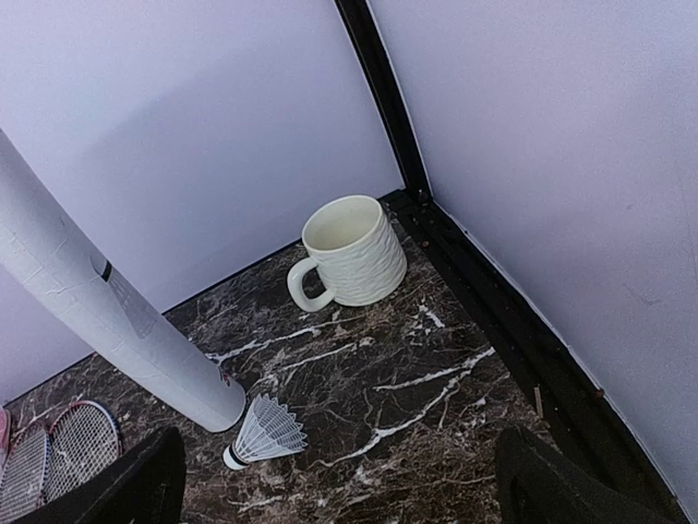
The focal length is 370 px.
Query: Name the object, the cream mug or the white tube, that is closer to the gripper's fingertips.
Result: the white tube
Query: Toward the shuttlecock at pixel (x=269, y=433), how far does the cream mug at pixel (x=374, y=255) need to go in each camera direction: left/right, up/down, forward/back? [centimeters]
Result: left 9.4 centimeters, down 15.0 centimeters and back 8.7 centimeters
